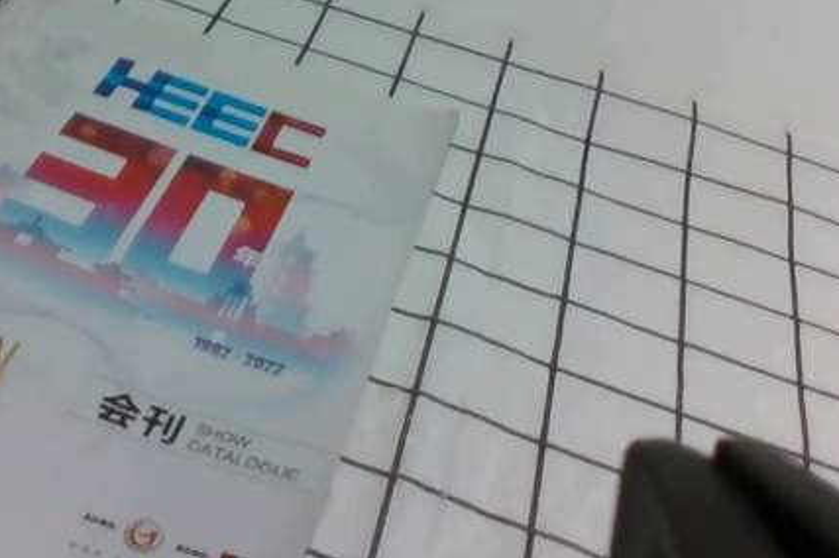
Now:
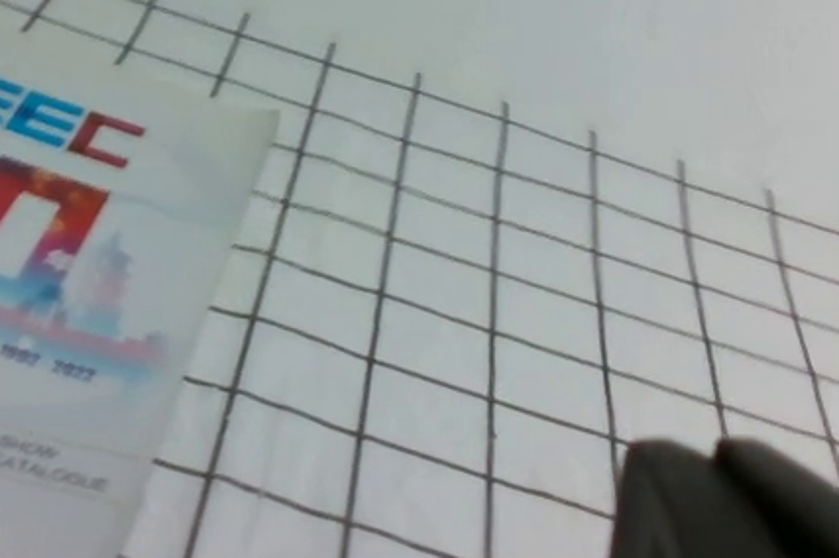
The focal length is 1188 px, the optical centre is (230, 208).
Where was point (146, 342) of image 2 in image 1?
[332, 339]
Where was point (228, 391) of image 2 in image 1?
[410, 393]
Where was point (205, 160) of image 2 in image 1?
[385, 160]
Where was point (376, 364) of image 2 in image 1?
[559, 372]
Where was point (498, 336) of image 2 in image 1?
[687, 348]
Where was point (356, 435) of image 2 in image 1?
[539, 443]
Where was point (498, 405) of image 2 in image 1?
[686, 419]
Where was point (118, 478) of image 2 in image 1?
[308, 469]
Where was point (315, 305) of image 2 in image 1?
[496, 307]
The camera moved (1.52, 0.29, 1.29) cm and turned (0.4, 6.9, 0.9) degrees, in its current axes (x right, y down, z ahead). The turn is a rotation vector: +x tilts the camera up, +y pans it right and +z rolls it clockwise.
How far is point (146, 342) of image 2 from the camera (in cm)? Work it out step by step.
In image 1: (332, 339)
Lens distortion: small
Without the rotation = (332, 339) rotated by (-0.4, -6.9, -0.9) degrees = (191, 346)
Disparity in x = 191 - 146 = 45 px
Pixels from centre = 191 - 230 = -39 px
Depth = (focal length · move right - pixels from centre · move ahead) / disparity = (1188 · 1.52 - (-39) · 1.29) / 45 = (1805.76 - (-50.31)) / 45 = 1856.07 / 45 = 41.2 cm
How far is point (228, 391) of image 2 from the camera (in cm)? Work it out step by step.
In image 1: (410, 393)
Lens distortion: small
Without the rotation = (410, 393) rotated by (-0.4, -6.9, -0.9) degrees = (269, 398)
Disparity in x = 269 - 228 = 41 px
Pixels from centre = 269 - 230 = 39 px
Depth = (focal length · move right - pixels from centre · move ahead) / disparity = (1188 · 1.52 - 39 · 1.29) / 41 = (1805.76 - 50.31) / 41 = 1755.45 / 41 = 42.8 cm
